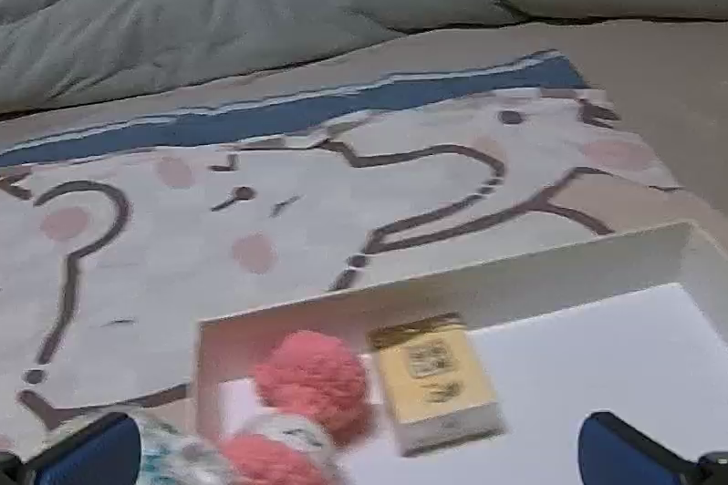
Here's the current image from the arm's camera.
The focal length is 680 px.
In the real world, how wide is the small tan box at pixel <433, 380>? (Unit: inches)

2.1 inches

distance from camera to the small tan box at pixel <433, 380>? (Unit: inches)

13.7 inches

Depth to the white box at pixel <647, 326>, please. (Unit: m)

0.396 meters

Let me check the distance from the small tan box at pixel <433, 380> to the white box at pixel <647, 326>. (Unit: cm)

14.9 centimeters

